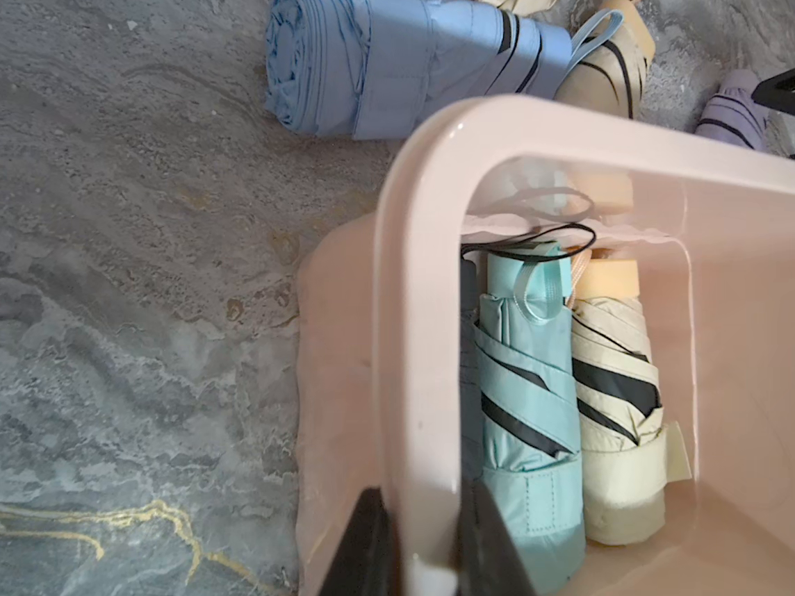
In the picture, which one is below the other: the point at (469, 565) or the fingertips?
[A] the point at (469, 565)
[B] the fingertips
A
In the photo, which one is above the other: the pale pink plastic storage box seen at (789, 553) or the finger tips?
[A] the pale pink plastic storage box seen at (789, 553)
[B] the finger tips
B
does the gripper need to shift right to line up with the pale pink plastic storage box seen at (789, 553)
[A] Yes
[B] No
A
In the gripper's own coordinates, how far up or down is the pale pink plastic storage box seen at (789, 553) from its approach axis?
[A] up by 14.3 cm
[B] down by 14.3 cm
B
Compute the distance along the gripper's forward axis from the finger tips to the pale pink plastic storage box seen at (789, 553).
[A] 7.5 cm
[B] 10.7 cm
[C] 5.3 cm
A
